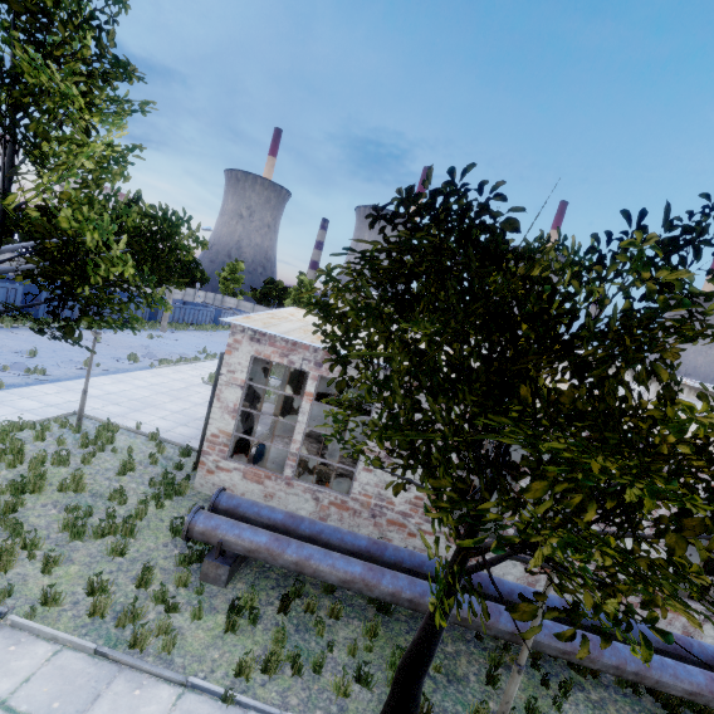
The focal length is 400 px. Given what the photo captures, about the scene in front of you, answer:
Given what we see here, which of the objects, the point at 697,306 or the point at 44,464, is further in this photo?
the point at 44,464

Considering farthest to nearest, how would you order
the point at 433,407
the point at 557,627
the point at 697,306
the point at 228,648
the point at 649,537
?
1. the point at 557,627
2. the point at 228,648
3. the point at 697,306
4. the point at 649,537
5. the point at 433,407

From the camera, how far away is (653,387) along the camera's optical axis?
30.6 meters

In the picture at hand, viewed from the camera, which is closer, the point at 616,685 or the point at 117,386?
the point at 616,685

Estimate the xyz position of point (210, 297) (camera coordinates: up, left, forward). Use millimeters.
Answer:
(9299, 23075, 65008)

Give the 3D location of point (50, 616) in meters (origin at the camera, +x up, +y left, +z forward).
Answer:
(-4.28, 5.02, 6.63)

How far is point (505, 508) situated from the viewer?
12.2 ft

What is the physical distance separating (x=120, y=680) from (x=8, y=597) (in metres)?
2.62

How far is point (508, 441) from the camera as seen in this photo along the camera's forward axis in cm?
255

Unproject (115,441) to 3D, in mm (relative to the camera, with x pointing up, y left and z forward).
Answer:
(-2830, 7956, 13459)

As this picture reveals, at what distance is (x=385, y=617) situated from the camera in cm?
846

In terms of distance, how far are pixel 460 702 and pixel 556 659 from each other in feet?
9.83

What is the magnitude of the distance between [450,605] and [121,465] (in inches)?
450

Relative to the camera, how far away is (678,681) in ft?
23.3

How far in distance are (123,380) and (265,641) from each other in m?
17.0

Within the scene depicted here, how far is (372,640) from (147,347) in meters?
27.3

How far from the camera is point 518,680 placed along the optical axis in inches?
246

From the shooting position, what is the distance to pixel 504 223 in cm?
443

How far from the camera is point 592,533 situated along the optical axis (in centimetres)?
297

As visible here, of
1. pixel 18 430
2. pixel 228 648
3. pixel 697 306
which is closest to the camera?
pixel 697 306

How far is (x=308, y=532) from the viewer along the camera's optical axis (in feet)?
29.3

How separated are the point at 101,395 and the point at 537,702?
59.6ft

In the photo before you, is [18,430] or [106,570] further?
[18,430]
